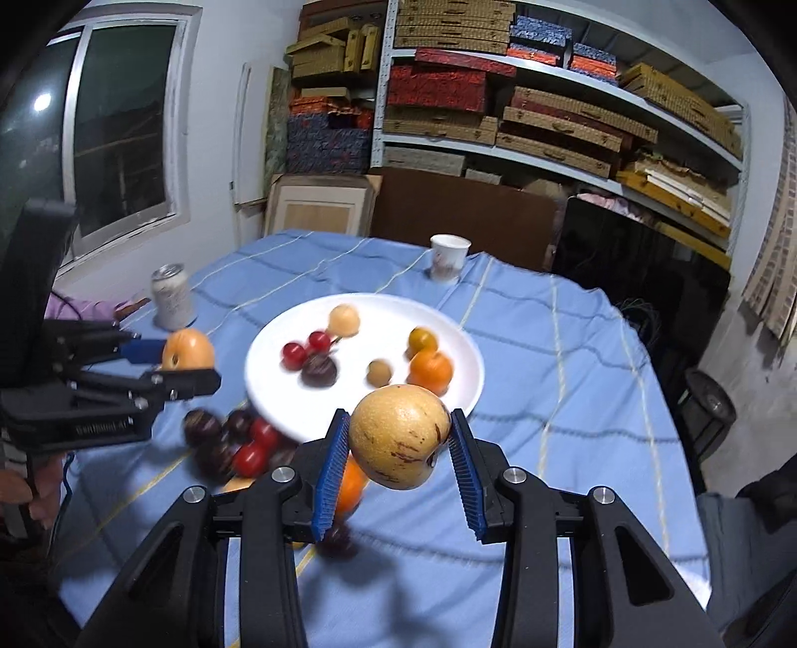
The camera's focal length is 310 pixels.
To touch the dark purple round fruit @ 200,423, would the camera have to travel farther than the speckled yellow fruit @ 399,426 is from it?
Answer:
yes
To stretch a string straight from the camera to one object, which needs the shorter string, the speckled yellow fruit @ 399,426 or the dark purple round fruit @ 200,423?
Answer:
the speckled yellow fruit
